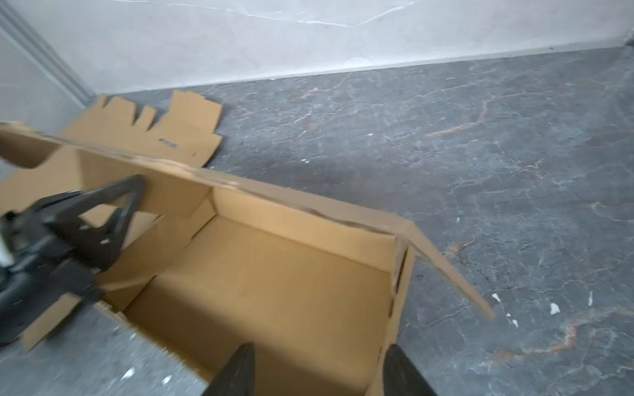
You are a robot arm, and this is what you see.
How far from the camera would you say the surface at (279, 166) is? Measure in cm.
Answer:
40.8 centimeters.
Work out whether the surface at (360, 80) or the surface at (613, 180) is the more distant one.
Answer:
The surface at (360, 80).
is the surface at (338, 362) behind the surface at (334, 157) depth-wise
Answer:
Nope.
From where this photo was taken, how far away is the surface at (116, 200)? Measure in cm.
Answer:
25.6 centimeters.
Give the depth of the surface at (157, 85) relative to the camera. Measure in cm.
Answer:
66.2 centimeters.
